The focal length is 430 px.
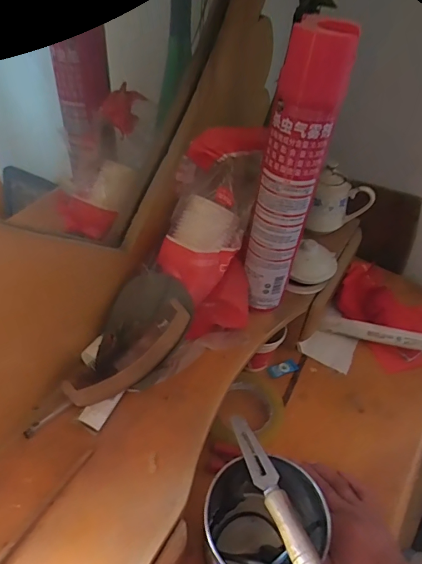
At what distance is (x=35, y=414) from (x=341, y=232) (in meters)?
0.55

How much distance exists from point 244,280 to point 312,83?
0.25 m

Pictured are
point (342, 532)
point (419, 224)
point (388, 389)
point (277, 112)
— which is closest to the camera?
point (277, 112)

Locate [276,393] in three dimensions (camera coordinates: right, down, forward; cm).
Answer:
(9.5, 16.0, 61.6)

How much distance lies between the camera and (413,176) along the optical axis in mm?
762

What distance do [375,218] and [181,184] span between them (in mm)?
619

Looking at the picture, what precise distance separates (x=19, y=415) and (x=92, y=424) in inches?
3.09

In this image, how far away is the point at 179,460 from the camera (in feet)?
1.43

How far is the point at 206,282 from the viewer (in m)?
0.51

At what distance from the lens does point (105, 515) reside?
0.39 m

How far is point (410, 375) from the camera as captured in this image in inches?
26.36

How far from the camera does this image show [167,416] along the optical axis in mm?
467

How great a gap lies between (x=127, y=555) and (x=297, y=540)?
14.7 centimetres

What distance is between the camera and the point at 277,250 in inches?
20.10

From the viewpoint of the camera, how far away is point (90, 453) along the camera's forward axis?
16.80 inches

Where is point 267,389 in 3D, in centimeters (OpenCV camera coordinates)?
(8.2, 15.6, 62.4)

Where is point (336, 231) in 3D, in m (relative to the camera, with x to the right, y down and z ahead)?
(0.218, -0.088, 0.743)

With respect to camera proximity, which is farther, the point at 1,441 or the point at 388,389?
the point at 388,389

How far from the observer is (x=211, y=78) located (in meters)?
0.51

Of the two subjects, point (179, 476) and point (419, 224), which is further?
point (419, 224)

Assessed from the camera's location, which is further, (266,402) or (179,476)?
(266,402)

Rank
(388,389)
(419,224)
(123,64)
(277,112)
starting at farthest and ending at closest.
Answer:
(419,224)
(388,389)
(123,64)
(277,112)

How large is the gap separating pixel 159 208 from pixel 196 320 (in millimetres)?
151
